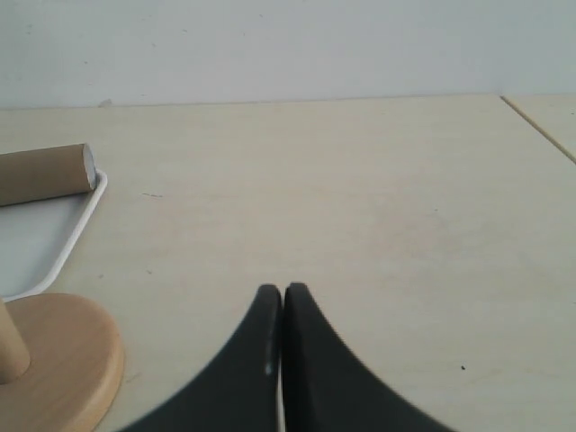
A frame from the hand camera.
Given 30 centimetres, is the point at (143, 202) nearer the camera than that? No.
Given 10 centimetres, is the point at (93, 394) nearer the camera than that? No.
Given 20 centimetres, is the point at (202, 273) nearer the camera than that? No.
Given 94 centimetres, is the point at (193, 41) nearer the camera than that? Yes.
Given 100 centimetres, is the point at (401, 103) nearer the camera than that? Yes.
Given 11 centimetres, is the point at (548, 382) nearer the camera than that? No.
